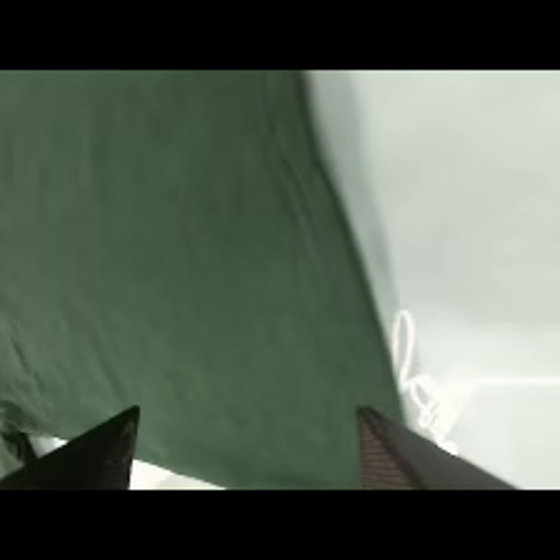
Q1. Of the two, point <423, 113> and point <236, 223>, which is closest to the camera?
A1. From the camera's viewpoint, the closer of point <423, 113> and point <236, 223> is point <423, 113>.

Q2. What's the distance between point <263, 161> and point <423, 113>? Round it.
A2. The segment joining point <263, 161> and point <423, 113> has a length of 7 cm.

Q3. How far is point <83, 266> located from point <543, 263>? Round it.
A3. The 3D distance between point <83, 266> and point <543, 263> comes to 25 cm.

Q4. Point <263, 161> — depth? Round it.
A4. The camera is separated from point <263, 161> by 22 cm.

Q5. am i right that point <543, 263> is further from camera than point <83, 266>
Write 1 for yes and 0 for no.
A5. 0

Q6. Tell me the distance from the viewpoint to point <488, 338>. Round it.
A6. Along the camera's viewing axis, point <488, 338> is 18 cm out.

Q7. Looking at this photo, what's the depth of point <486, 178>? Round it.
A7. Relative to the camera, point <486, 178> sits at a depth of 16 cm.

